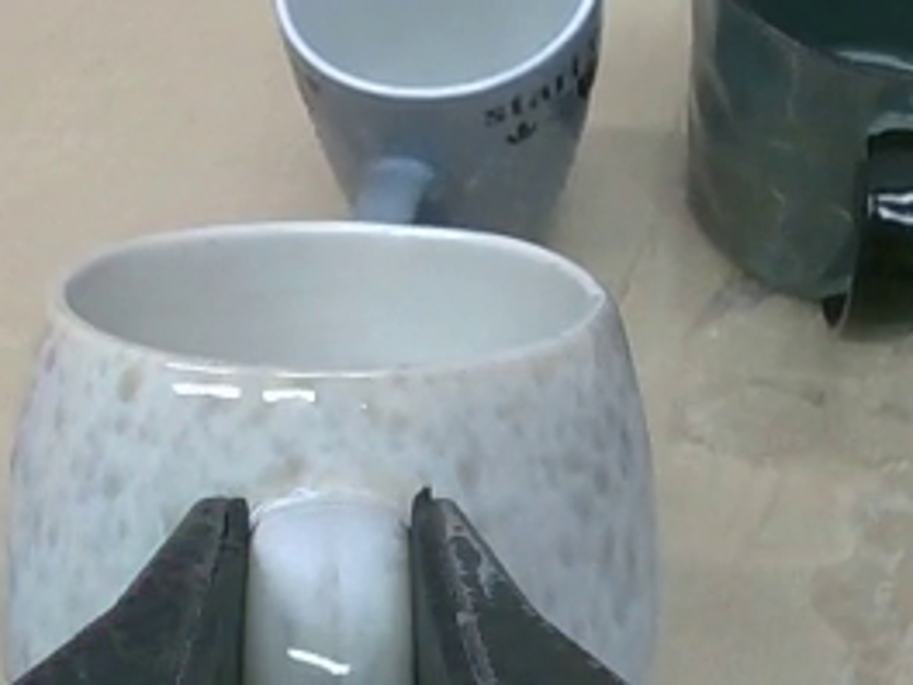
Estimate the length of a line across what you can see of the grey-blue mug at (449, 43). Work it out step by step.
Actual size ≈ 6.6 cm
Endpoints: (277, 23), (596, 60)
Apparent size = √((596 - 277)² + (60 - 23)²) = 321 px
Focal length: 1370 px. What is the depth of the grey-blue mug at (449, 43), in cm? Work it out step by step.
Depth = focal length × actual size / apparent size = 1370 × 6.6 / 321 = 28.2 cm
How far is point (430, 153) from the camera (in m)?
0.28
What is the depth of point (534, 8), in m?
0.30
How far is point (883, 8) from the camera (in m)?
0.33
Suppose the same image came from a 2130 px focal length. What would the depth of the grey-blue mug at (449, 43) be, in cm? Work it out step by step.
Depth = focal length × actual size / apparent size = 2130 × 6.6 / 321 = 43.8 cm
